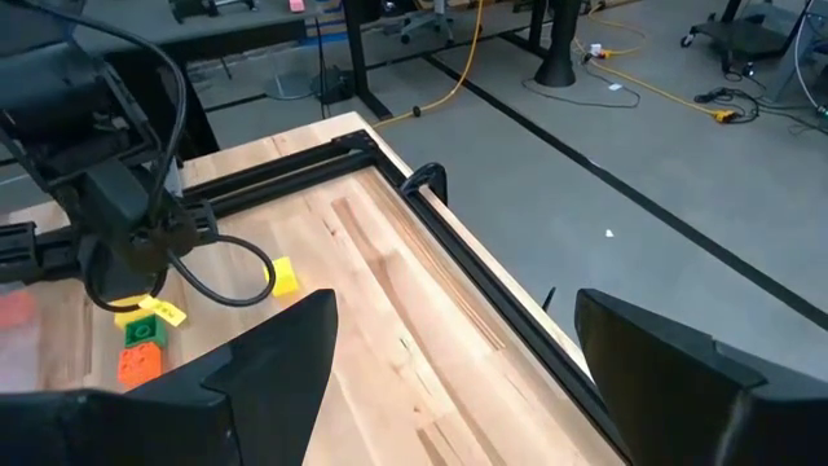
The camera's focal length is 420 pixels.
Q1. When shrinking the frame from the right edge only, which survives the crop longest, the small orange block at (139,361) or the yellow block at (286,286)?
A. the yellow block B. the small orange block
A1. B. the small orange block

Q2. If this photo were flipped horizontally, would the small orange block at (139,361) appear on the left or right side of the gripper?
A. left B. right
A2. B. right

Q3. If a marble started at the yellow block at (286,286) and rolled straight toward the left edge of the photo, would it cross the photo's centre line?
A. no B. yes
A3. A. no

